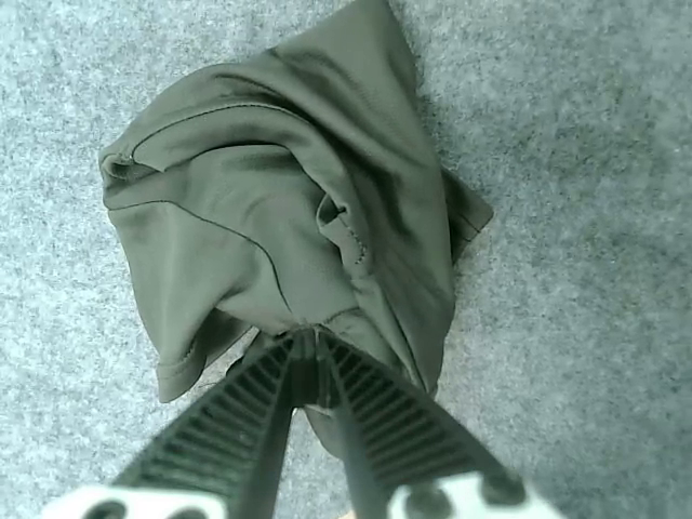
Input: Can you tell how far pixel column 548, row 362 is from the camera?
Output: Its depth is about 9.4 in.
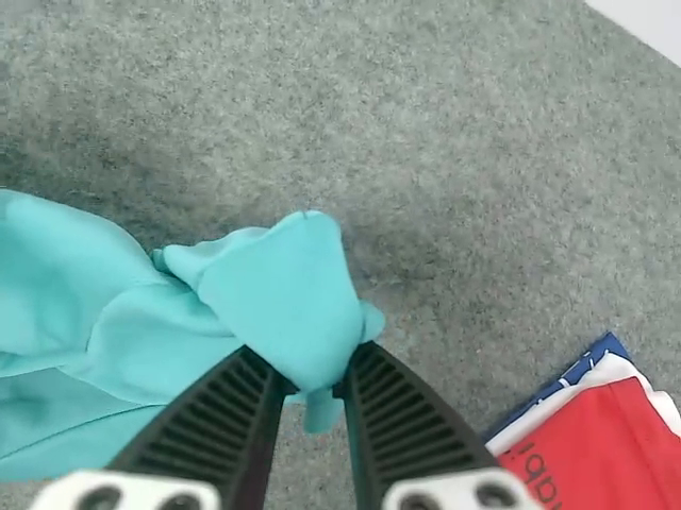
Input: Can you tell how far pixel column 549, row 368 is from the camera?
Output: Its depth is about 12.6 in.
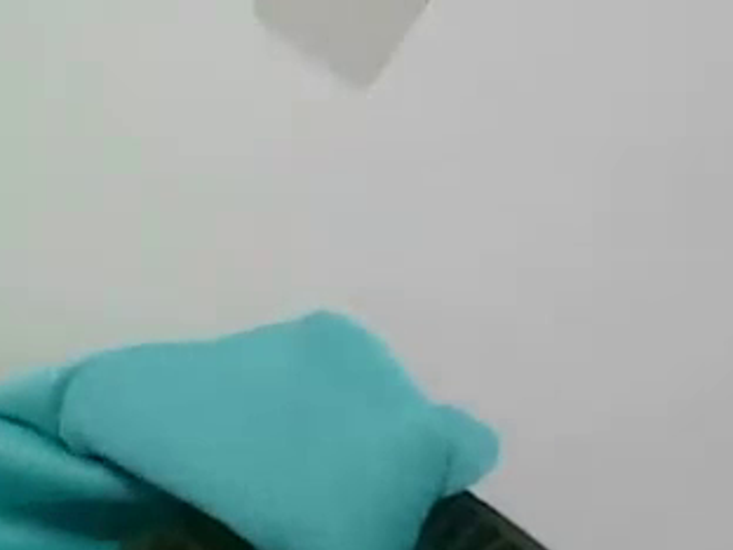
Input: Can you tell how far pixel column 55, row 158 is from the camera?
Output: Its depth is about 17.6 in.
